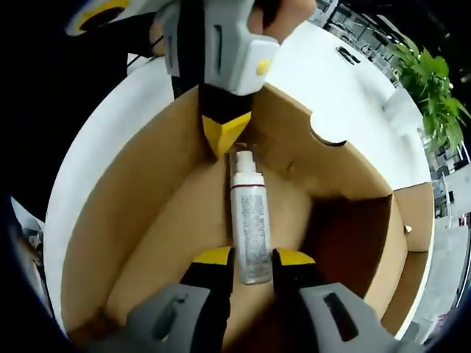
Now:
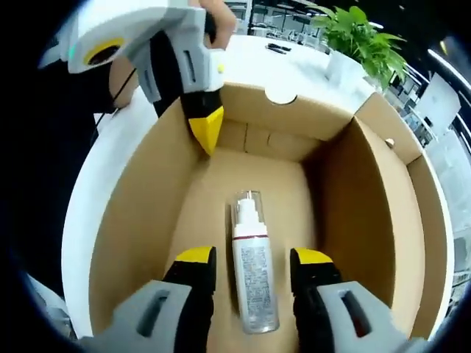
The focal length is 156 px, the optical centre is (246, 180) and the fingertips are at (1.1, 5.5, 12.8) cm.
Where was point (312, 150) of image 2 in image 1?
[330, 196]
